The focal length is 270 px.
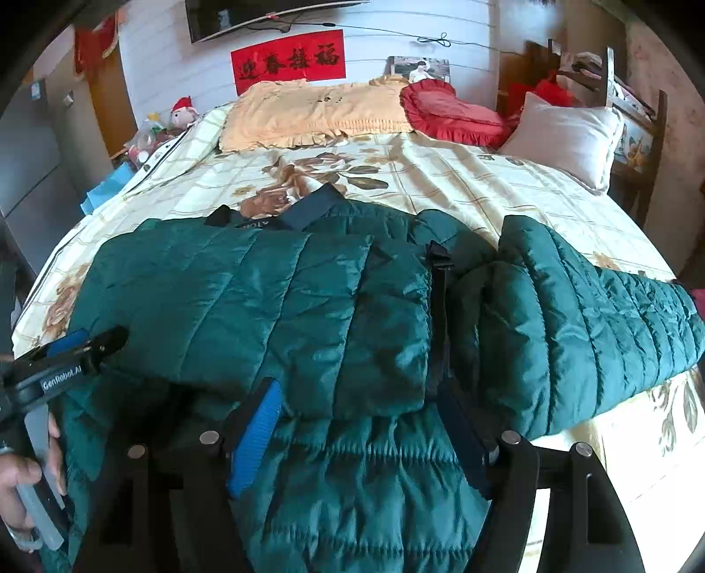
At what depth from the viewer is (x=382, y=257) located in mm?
180

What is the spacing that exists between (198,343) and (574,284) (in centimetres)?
26.2

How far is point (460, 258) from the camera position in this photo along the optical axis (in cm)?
20.0

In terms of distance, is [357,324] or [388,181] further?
[388,181]

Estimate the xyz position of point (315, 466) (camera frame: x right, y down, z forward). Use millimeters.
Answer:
(-20, 80, 124)

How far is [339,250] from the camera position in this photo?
0.191m

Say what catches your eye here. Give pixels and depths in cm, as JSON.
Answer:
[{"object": "sleeve", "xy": [585, 317], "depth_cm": 13.5}, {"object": "green puffer jacket", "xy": [273, 308], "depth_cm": 17.1}, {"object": "bed", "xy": [462, 184], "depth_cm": 35.7}]

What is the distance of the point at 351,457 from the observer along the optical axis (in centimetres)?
12.7

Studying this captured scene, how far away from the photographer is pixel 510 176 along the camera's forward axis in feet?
1.322

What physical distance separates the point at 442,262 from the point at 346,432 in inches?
4.75

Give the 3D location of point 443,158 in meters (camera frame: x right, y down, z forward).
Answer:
(0.166, -0.289, 0.432)

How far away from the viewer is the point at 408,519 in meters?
0.101

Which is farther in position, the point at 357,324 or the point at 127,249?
the point at 127,249

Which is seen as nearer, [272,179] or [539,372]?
[539,372]

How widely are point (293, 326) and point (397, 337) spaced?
0.063 metres

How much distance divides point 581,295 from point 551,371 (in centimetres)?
7.8

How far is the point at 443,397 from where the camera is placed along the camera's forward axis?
0.324 feet

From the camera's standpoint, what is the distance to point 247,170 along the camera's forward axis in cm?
47.7
